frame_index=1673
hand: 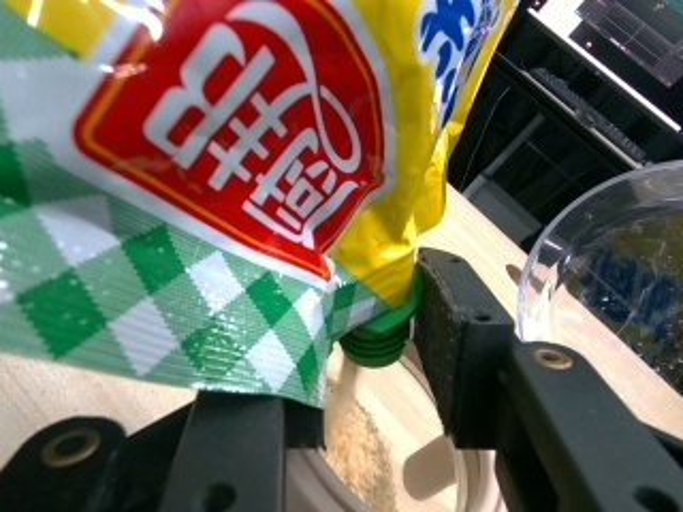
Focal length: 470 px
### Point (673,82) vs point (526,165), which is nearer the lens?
Point (673,82)

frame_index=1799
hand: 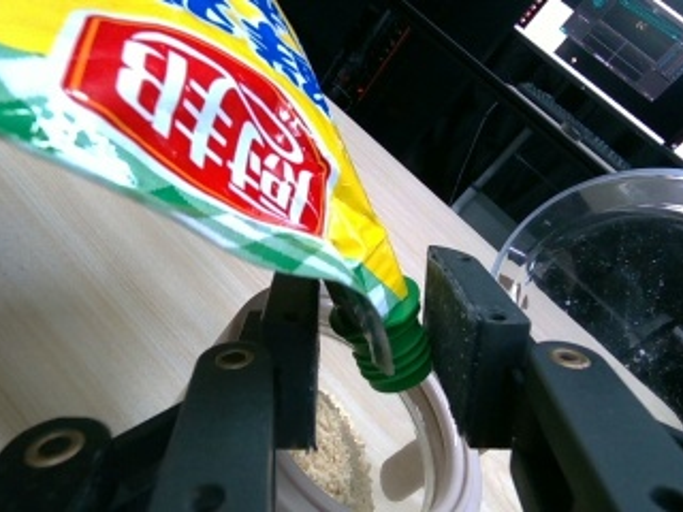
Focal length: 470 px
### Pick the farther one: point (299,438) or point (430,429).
Point (430,429)

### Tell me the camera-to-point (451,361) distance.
0.09 meters

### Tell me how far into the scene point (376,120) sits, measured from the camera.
2.02 meters

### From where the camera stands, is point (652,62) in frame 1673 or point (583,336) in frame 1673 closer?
Point (583,336) in frame 1673

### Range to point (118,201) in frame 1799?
0.26 meters

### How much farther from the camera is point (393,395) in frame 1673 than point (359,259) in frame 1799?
0.18 meters

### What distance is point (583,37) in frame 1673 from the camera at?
1.48 meters

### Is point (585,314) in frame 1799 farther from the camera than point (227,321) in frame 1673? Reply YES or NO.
YES

